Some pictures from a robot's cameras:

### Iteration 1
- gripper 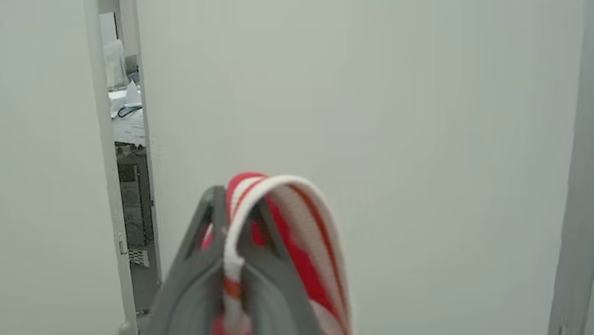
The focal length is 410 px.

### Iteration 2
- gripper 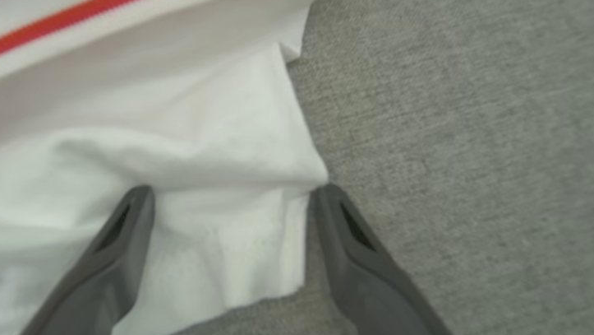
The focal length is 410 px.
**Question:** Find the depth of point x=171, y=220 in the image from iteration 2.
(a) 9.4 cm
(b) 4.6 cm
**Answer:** a

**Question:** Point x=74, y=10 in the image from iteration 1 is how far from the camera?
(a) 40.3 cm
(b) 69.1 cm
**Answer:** b

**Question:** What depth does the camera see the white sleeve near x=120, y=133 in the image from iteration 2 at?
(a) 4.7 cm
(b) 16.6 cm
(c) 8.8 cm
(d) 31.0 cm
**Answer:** c

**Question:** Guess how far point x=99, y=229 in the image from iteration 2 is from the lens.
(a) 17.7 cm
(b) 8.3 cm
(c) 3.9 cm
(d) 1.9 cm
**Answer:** b

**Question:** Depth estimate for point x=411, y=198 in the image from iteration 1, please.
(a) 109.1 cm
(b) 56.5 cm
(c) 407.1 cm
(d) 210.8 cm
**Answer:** b

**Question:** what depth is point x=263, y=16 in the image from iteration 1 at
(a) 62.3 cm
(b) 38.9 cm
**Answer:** a

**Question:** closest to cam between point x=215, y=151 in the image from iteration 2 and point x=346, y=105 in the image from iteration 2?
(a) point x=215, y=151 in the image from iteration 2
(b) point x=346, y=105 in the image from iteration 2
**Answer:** a

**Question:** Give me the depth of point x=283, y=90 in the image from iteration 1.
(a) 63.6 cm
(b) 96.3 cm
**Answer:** a

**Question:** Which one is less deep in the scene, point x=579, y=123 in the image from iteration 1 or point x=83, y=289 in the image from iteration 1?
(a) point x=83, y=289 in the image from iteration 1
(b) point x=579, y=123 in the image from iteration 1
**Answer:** b

